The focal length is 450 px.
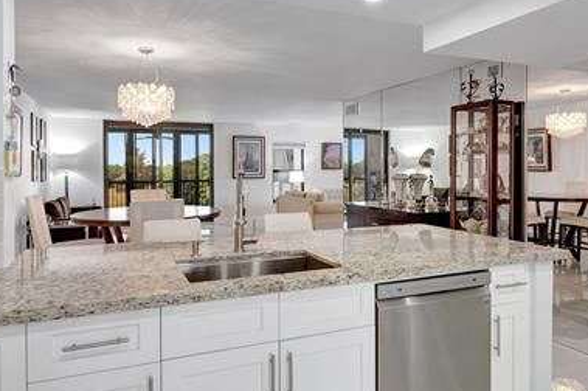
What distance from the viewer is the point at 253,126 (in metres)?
10.2

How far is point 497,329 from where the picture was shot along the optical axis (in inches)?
87.4

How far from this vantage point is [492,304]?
2.19 metres

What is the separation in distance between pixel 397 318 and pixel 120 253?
1.36 meters

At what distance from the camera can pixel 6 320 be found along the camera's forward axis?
1.42m

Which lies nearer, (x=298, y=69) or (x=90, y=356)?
(x=90, y=356)

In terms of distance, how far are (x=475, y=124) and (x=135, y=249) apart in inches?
129

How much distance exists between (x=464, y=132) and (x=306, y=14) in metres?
2.17

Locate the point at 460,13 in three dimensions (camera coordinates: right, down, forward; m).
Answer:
(1.01, -1.12, 2.66)

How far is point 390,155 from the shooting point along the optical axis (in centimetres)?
610

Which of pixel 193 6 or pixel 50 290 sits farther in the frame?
pixel 193 6

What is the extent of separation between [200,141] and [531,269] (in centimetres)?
834

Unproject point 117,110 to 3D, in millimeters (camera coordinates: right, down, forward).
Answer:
(-3137, -1544, 8006)

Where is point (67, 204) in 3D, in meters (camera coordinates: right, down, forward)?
(-3.67, 0.10, 7.43)

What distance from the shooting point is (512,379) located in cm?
230

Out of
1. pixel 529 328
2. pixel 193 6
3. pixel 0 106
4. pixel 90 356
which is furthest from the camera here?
pixel 193 6

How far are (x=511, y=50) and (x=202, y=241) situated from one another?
2349 millimetres

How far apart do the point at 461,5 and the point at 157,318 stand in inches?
91.7

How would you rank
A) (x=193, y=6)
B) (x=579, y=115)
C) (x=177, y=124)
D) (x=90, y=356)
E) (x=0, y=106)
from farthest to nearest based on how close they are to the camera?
(x=177, y=124)
(x=579, y=115)
(x=193, y=6)
(x=0, y=106)
(x=90, y=356)

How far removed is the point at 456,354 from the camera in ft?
6.83

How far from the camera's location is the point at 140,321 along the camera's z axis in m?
1.58

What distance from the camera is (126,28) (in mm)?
3461
